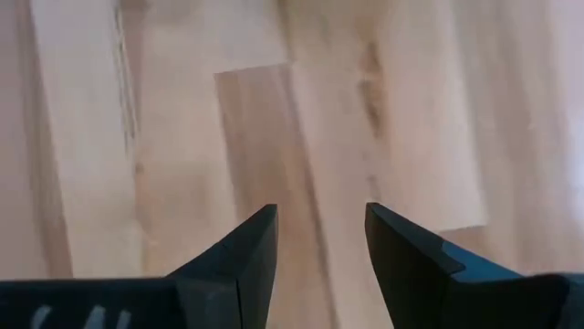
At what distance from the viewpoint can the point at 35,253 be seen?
154 mm

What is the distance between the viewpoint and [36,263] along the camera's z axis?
15.4 centimetres

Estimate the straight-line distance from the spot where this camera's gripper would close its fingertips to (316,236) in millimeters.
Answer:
52

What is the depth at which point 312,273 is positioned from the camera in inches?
6.22

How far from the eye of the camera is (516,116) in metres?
0.161

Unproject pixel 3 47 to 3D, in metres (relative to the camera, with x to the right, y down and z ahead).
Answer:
(-0.151, -0.061, 0.153)

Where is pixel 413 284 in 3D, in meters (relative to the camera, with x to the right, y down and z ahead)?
(0.029, 0.029, 0.071)

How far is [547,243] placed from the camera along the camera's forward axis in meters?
0.161

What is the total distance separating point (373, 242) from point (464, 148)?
0.098 metres

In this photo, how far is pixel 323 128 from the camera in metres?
0.158

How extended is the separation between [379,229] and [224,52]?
12.1cm

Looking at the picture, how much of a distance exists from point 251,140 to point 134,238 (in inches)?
3.18

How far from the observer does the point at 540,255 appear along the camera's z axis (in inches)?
6.35

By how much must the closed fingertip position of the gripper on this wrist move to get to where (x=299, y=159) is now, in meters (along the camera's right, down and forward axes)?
(-0.008, -0.022, 0.049)

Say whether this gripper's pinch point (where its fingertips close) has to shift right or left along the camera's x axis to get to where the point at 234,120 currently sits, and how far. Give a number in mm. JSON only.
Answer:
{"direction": "left", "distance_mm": 42}

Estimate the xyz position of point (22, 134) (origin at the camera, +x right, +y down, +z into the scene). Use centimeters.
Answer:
(-14.2, -1.6, 15.3)

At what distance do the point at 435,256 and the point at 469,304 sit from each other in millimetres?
14

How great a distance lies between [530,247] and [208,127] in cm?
18.7

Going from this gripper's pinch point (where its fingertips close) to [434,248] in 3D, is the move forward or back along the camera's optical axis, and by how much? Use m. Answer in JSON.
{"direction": "back", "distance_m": 0.039}

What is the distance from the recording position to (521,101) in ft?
0.527

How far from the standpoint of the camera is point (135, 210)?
0.155m

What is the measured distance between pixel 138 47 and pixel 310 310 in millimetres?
167
